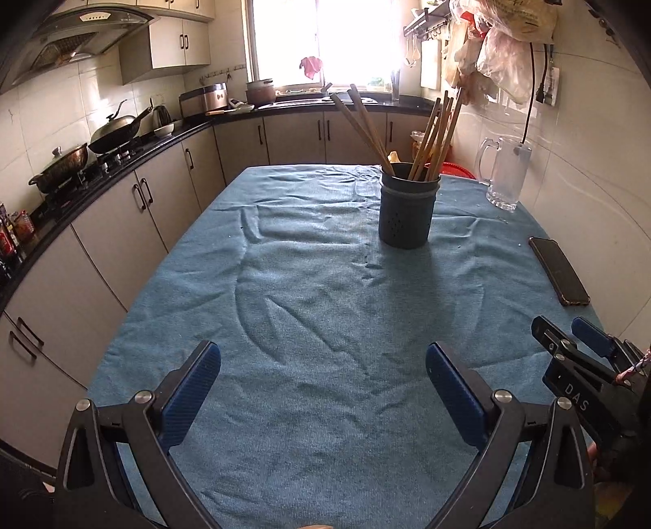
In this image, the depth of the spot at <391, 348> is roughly 23.0 cm.
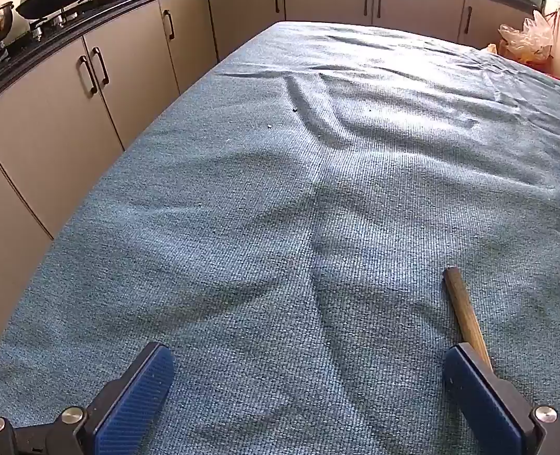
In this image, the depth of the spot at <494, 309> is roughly 11.4 cm.
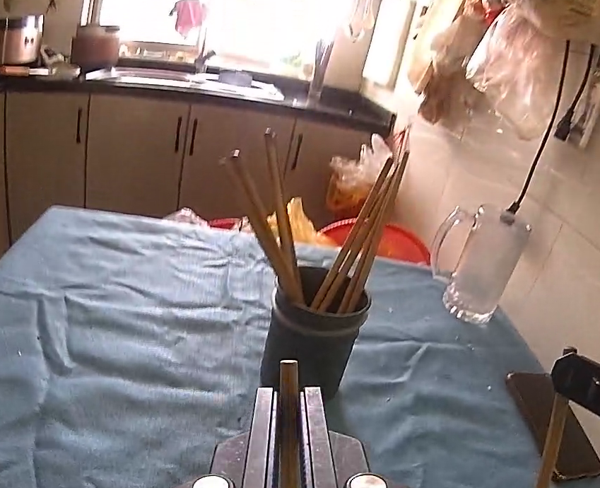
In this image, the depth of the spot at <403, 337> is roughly 50.3 cm.
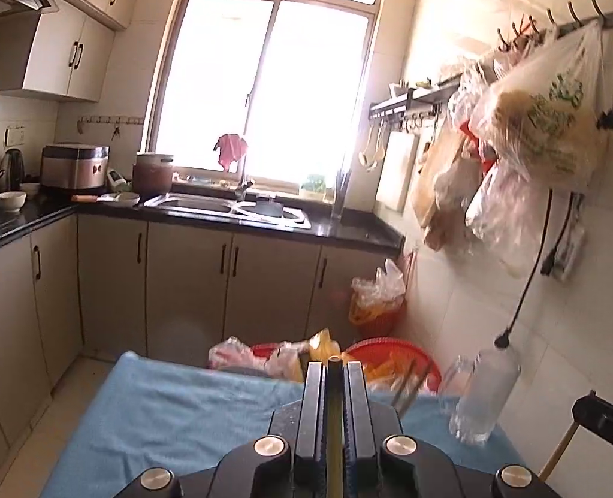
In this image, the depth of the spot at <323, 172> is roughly 206.9 cm.
